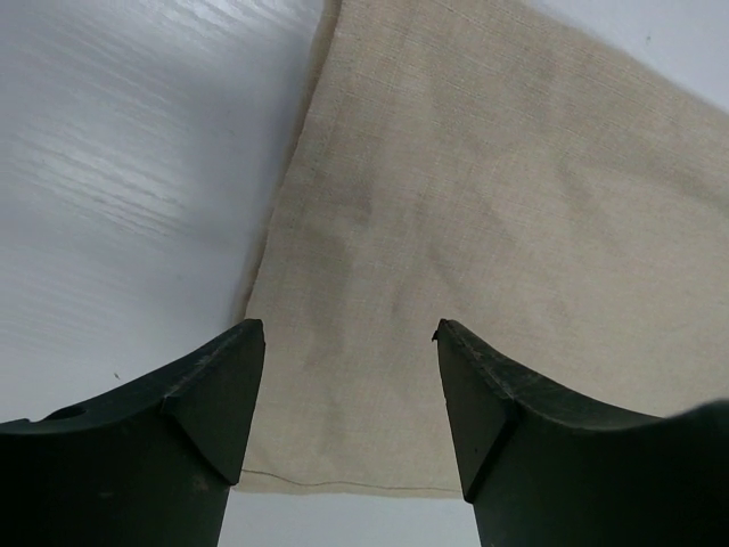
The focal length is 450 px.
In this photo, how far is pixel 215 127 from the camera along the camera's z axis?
158 millimetres

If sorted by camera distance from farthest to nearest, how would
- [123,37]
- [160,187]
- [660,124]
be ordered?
[660,124] → [160,187] → [123,37]

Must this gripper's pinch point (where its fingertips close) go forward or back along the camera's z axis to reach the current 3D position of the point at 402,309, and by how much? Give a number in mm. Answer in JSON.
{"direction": "forward", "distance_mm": 58}

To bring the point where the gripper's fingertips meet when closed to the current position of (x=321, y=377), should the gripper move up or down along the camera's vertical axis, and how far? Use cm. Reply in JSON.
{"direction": "down", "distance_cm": 3.0}

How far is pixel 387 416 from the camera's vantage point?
23.3cm

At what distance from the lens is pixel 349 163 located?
17.2 cm

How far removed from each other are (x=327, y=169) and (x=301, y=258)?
0.04 metres

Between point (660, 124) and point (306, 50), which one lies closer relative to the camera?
point (306, 50)

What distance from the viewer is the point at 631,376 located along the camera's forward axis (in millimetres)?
264

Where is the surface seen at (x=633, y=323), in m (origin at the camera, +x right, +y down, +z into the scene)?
(0.148, 0.024, 0.245)

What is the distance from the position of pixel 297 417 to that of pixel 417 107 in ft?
0.50

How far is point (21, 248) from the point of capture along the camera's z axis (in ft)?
0.53

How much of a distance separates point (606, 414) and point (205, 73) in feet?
0.50

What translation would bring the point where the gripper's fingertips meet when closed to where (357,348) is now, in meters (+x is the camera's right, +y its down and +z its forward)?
(0.001, 0.016, 0.061)

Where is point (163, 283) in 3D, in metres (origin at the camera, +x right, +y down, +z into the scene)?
(-0.082, 0.001, 0.178)

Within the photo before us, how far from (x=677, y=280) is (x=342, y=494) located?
0.719 feet

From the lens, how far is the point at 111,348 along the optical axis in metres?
0.18

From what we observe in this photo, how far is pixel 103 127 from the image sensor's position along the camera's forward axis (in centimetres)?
15.0

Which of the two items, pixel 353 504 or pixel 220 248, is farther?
pixel 353 504

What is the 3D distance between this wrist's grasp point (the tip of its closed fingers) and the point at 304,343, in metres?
0.06

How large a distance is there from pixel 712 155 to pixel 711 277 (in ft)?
0.23

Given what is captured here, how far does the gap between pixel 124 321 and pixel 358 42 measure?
0.14 meters

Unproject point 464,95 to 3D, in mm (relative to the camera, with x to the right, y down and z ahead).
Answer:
(37, -72, 172)

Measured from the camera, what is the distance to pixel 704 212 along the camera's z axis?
22.4 cm

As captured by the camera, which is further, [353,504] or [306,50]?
[353,504]

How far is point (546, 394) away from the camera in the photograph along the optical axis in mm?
83

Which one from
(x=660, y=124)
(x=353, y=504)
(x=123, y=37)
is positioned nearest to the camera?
(x=123, y=37)
